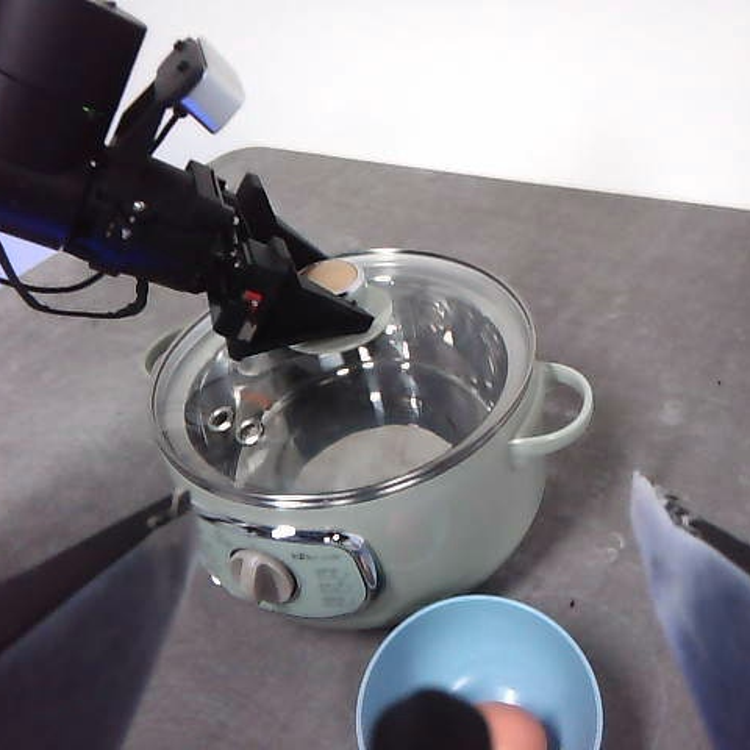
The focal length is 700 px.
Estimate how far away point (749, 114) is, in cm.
69.7
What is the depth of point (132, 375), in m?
0.679
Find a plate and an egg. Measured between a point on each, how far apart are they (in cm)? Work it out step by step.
Plate: pixel (394, 688), depth: about 38.1 cm
Egg: pixel (510, 727), depth: about 37.0 cm
Difference in the image plane: about 6.3 cm
Depth difference = 38.1 - 37.0 = 1.1 cm
Distance = sqrt(difference in the image plane^2 + depth difference^2) = sqrt(6.3^2 + 1.1^2) = 6.4 cm
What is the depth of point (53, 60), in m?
0.285
